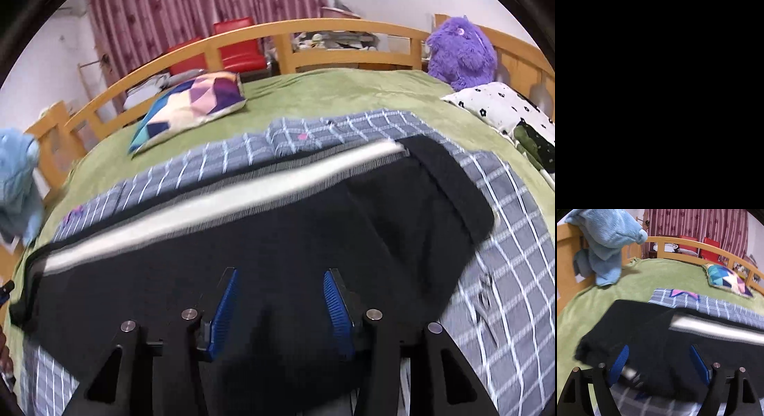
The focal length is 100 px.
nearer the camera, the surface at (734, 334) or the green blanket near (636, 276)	surface at (734, 334)
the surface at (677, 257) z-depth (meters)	0.767
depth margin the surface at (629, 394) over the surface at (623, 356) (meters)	0.028
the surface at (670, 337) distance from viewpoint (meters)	0.215
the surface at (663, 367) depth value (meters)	0.159
